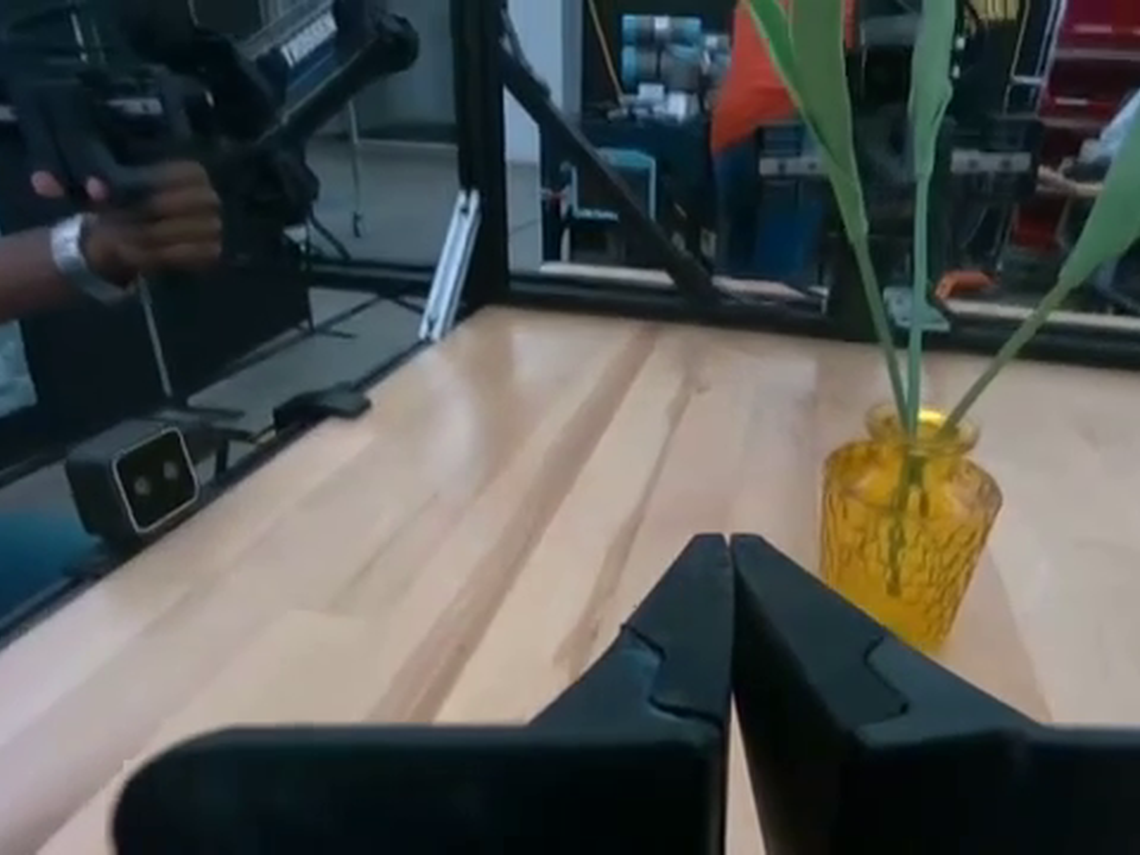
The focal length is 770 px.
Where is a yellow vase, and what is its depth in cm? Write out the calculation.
Location: (910, 497)
Opposite edges: (825, 488), (981, 553)
Size in the image = √((981 − 825)² + (553 − 488)²) = 169 px
Physical size ≈ 6.8 cm
Depth = focal length × physical size ÷ size in the image = 770 × 6.8 ÷ 169 = 31.0 cm
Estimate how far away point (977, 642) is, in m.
0.34
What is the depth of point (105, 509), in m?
0.36
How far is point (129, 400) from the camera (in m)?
2.35
